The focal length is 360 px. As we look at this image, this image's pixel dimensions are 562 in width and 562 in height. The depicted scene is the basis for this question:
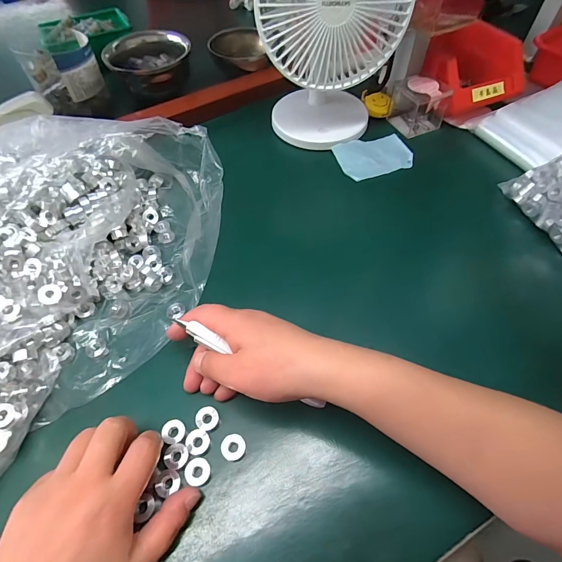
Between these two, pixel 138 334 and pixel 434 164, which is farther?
pixel 434 164

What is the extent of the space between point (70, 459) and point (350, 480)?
0.190m

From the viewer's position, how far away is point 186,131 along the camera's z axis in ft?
1.329

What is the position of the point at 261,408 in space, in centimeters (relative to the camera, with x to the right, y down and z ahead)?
(-1.6, 10.3, 28.7)

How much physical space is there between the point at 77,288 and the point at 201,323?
140 millimetres

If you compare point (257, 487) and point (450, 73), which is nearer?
point (257, 487)

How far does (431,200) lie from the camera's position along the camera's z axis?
1.818 ft

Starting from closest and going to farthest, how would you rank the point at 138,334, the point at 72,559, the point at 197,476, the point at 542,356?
the point at 72,559 < the point at 197,476 < the point at 138,334 < the point at 542,356

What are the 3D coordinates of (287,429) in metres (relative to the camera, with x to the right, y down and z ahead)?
(0.005, 0.117, 0.280)

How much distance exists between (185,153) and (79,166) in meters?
0.111

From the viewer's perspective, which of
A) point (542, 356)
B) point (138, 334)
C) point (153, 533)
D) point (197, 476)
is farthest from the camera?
point (542, 356)

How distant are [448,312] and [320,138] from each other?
335mm

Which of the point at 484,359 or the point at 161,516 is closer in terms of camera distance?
the point at 161,516

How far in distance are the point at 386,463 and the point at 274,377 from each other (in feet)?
0.358

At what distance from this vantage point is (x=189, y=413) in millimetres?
283

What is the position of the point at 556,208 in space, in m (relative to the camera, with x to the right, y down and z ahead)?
(0.280, -0.073, 0.361)

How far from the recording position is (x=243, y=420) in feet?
0.928

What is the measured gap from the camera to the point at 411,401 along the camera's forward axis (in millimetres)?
215

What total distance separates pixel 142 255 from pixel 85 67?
327 mm

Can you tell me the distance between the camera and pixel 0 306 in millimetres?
302

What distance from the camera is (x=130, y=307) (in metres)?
0.339

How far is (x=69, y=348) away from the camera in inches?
12.68

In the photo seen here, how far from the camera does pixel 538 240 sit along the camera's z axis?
39.4 centimetres
